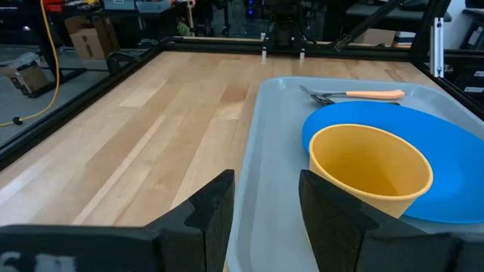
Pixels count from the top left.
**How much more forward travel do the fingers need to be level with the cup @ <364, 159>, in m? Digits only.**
0.094

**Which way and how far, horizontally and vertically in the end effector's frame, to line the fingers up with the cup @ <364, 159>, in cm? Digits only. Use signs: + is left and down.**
-9.2, 3.3

